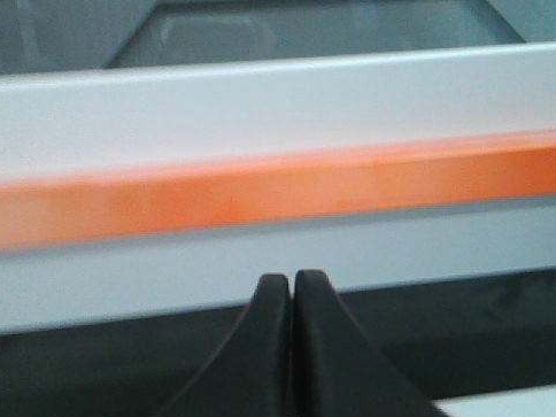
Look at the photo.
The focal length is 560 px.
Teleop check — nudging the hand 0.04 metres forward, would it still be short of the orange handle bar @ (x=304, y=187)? Yes
